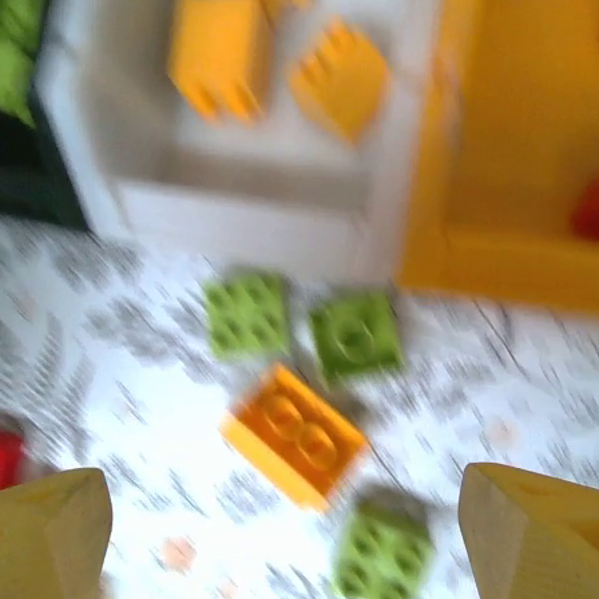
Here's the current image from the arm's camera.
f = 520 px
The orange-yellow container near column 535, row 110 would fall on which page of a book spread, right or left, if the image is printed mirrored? left
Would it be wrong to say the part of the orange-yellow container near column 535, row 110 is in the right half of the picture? no
